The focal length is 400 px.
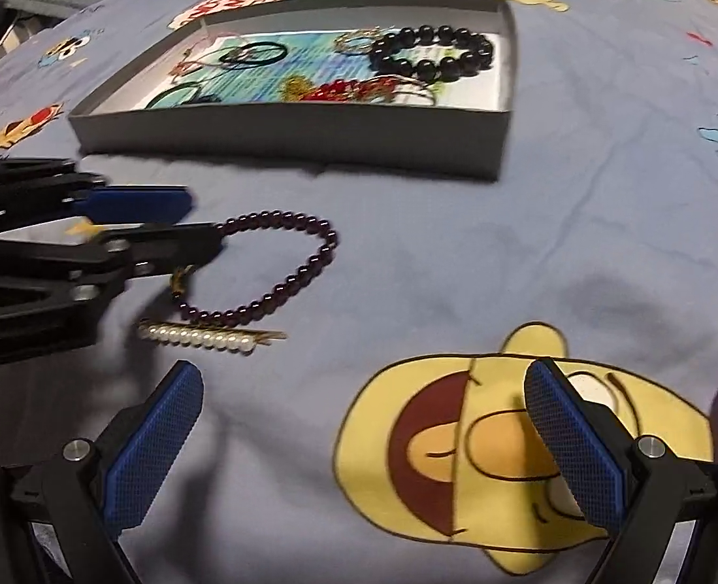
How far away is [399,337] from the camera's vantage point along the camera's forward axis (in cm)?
13.8

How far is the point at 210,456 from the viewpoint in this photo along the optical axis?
131 mm

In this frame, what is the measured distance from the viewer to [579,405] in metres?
0.085

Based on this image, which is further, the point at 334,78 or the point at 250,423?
the point at 334,78

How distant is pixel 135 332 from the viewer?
0.157 m

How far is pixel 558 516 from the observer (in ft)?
0.323

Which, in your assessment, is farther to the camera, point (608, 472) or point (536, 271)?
point (536, 271)

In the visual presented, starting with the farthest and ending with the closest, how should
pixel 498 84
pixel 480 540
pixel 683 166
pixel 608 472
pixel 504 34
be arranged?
1. pixel 504 34
2. pixel 498 84
3. pixel 683 166
4. pixel 480 540
5. pixel 608 472

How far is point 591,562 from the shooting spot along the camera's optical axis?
0.286 ft

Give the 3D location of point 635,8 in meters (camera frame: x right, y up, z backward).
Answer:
(0.352, 0.344, -0.318)

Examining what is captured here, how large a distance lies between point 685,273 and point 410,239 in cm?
11.8

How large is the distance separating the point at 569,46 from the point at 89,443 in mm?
364

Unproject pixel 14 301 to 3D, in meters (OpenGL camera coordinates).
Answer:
(-0.098, -0.006, -0.084)

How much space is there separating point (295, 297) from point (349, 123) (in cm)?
7.8

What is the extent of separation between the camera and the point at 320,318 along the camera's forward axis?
0.474 feet

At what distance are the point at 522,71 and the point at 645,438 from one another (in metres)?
0.240

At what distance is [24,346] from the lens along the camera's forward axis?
8.4 centimetres

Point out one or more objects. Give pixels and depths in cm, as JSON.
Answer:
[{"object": "pearl clip", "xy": [205, 336], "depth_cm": 14.7}]
